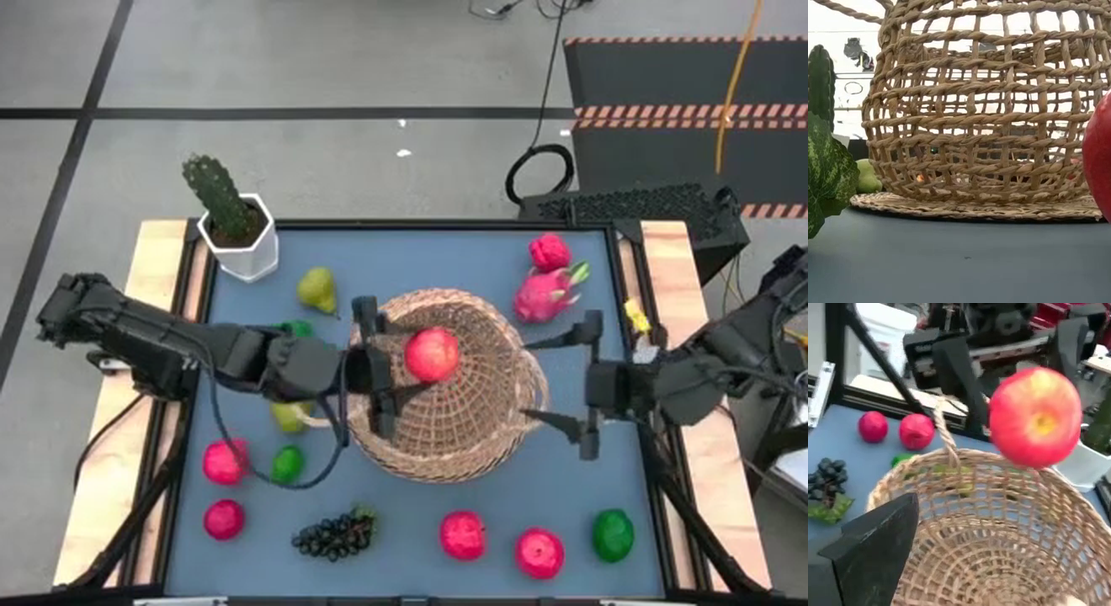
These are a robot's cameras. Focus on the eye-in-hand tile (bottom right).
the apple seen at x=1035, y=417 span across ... 64 millimeters
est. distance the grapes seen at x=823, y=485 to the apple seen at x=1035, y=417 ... 405 millimeters
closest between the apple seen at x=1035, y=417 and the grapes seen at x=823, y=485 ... the apple
